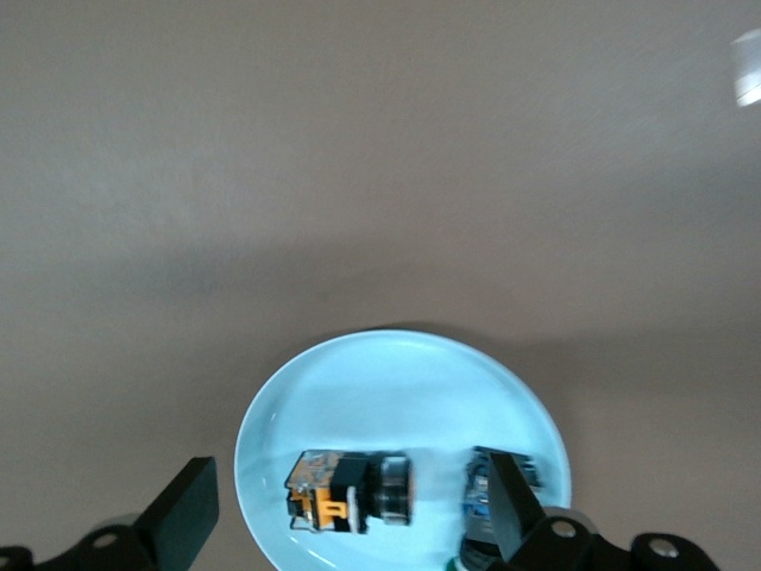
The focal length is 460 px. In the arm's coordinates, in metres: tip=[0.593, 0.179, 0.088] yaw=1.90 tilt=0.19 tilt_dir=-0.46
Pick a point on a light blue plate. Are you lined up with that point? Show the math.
Light blue plate: pixel (423, 395)
Spot straight below the gripper: (388, 366)
Error right in the picture ≈ 0.019 m
Error up in the picture ≈ -0.017 m
Picture right, in the arm's axes = (cos(yaw), sin(yaw)) = (cos(1.90), sin(1.90)) = (-0.323, 0.946)
Picture up, in the arm's axes = (-sin(yaw), cos(yaw)) = (-0.946, -0.323)
Move = error right × picture right + error up × picture up = 0.019 × (-0.323, 0.946) + (-0.017) × (-0.946, -0.323) = (0.010, 0.023) m
New position = tip + move = (0.593, 0.179) + (0.010, 0.023) = (0.603, 0.202) m
Length of the move = √(0.010² + 0.023²) = 0.025 m
Lined up (within 0.02 m)? 0.025 ≥ 0.02, so no
